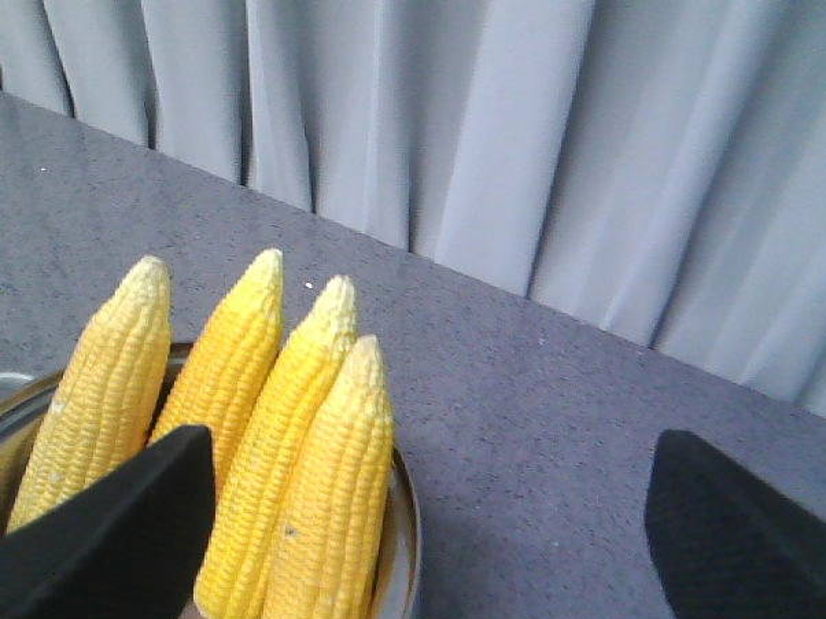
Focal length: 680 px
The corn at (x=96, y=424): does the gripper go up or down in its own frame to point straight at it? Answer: Down.
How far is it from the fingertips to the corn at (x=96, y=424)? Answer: About 264 mm.
